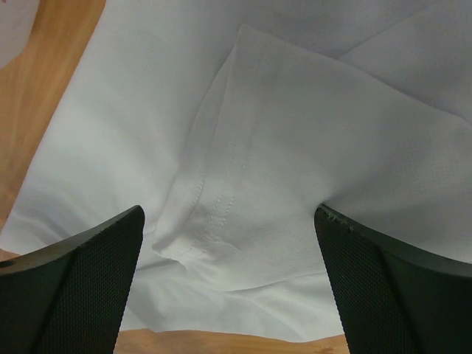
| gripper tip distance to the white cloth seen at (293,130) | 5 centimeters. |
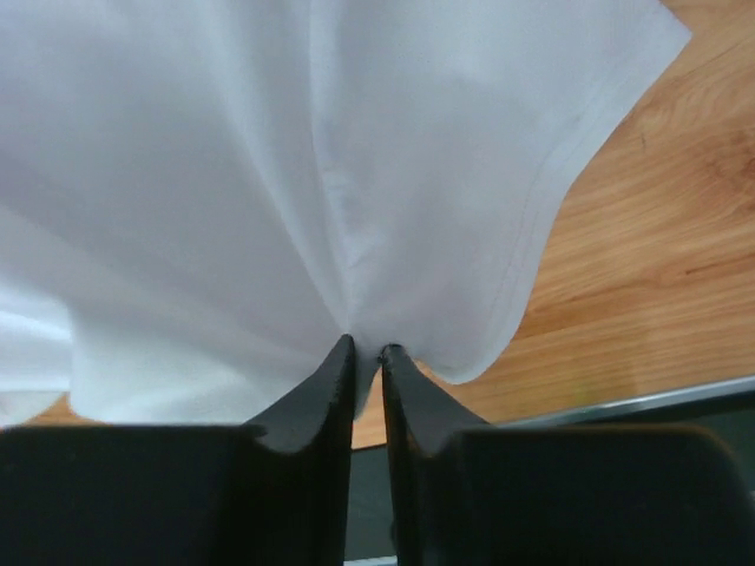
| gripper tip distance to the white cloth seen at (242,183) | 9 centimeters. |
